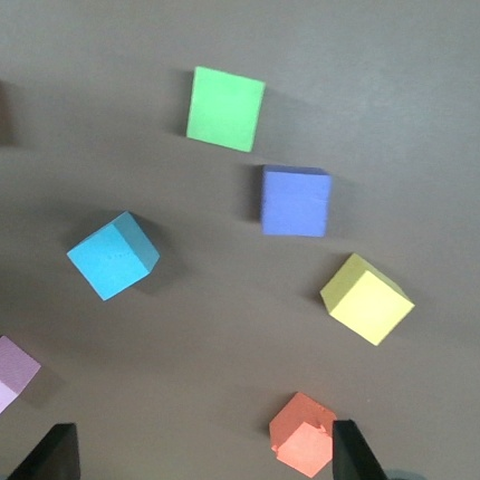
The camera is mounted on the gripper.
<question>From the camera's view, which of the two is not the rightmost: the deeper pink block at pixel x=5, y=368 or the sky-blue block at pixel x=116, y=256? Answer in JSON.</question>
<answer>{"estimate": "the deeper pink block"}</answer>
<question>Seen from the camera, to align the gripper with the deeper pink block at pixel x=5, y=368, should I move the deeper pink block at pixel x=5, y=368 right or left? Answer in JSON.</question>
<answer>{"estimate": "right"}</answer>
